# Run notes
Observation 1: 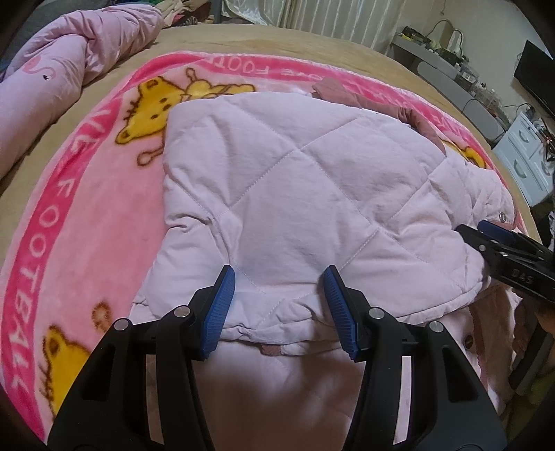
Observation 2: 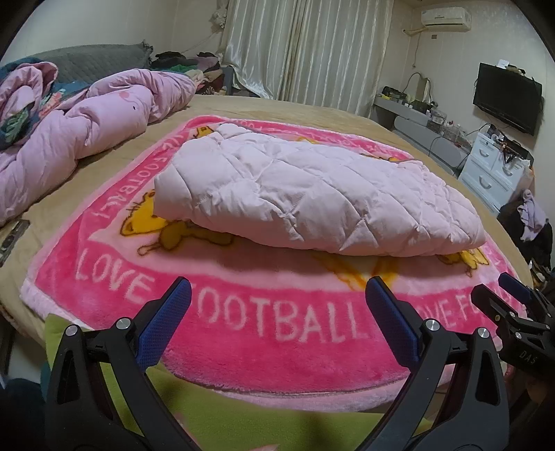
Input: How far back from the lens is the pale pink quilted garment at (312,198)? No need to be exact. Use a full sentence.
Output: The pale pink quilted garment at (312,198) sits 24 centimeters from the camera.
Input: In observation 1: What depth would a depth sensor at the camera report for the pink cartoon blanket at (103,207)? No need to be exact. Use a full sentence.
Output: Along the camera's viewing axis, the pink cartoon blanket at (103,207) is 16 centimeters out.
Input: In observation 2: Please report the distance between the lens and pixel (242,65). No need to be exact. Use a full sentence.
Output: Pixel (242,65) appears at a camera distance of 217 centimeters.
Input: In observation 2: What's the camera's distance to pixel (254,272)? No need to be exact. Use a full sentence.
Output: In camera coordinates, pixel (254,272) has a depth of 25 centimeters.
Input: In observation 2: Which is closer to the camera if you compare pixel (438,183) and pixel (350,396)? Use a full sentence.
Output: Comparing pixel (438,183) with pixel (350,396), the nearer to the camera is pixel (350,396).
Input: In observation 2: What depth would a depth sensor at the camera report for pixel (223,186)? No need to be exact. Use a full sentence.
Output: Pixel (223,186) has a depth from the camera of 23 centimeters.
